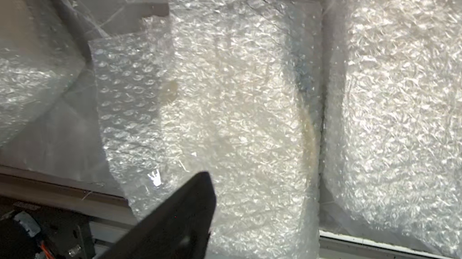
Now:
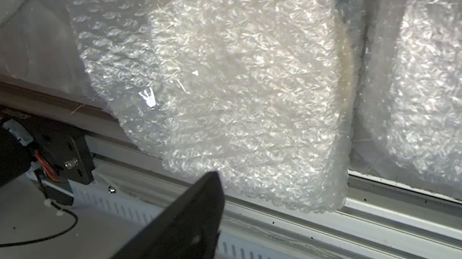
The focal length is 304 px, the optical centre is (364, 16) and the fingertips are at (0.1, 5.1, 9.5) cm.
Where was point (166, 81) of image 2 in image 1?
[170, 163]
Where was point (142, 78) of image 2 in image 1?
[151, 162]
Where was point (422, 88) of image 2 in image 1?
[361, 152]
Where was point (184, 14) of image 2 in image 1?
[187, 108]
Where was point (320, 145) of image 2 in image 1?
[293, 207]
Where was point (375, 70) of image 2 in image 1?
[330, 142]
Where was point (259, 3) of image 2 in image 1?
[242, 97]
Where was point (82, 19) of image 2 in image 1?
[108, 117]
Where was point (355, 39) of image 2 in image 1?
[314, 118]
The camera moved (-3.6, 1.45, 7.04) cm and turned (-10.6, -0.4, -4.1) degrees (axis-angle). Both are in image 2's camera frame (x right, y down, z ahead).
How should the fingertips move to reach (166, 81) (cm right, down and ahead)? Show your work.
Same point in image 1: (170, 163)
Lens distortion: small, but non-square pixels can throw off triangulation
Depth ≈ 20.4 cm
Right of the camera ≈ -13.3 cm
Down from the camera ≈ 4.1 cm
Offset = (right, down, depth) − fingertips = (-13.3, 4.1, 20.4) − (0.1, 5.1, 9.5) = (-13.4, -1.0, 10.9) cm
Between the fingers? no
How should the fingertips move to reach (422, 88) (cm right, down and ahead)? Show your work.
Same point in image 1: (361, 152)
Lens distortion: small
With the camera's turn undone = (361, 152) rotated by (10.6, 0.4, 4.1) degrees = (356, 89)
Shift in x = 356 − 422 = -66 px
Pixels from centre = 356 − 364 = -8 px
Depth = (focal length × move right − pixels from centre × move ahead) / shift = (304 × (-3.6) − (-8) × 7.04) / (-66) = (-1094.4 − (-56.32)) / (-66) = -1038.08 / (-66) = 15.7 cm
Right of the camera ≈ 3.0 cm
Down from the camera ≈ 3.4 cm
Offset = (right, down, depth) − fingertips = (3.0, 3.4, 15.7) − (0.1, 5.1, 9.5) = (2.9, -1.7, 6.2) cm
Between the fingers? no
